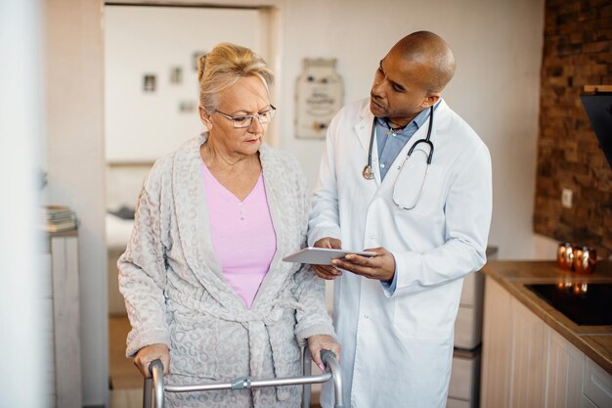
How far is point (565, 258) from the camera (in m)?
3.033
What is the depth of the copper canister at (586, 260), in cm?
292.2
